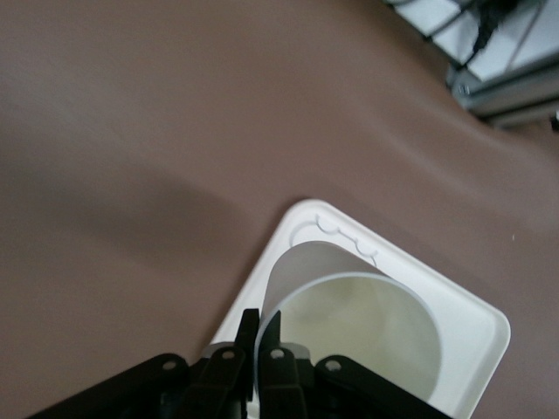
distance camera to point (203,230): 0.317 m.
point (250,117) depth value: 0.319 m.
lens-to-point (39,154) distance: 0.285 m.
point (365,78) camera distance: 0.340 m.
